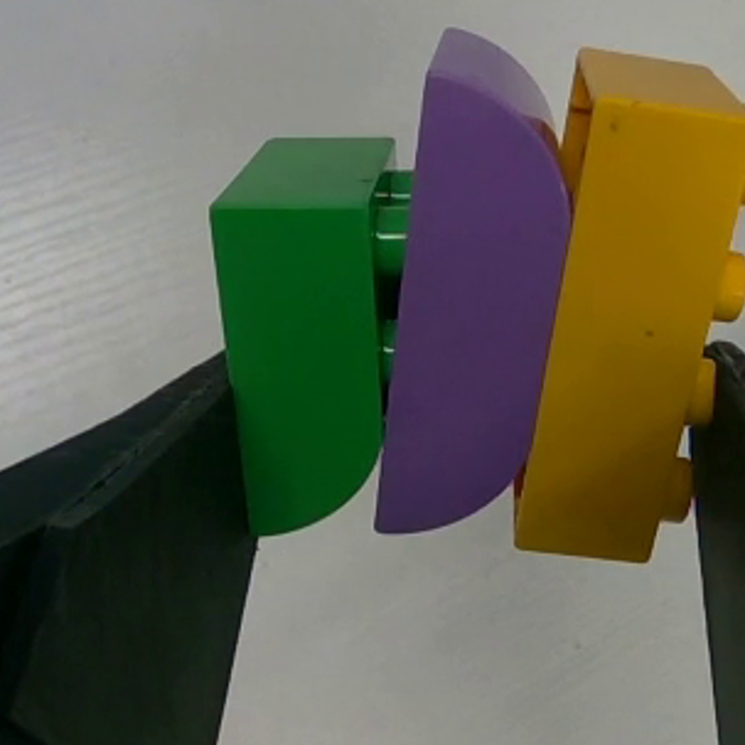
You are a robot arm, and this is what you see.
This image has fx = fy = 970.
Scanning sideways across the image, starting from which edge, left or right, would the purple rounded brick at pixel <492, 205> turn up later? left
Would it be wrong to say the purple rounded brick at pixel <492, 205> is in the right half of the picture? no
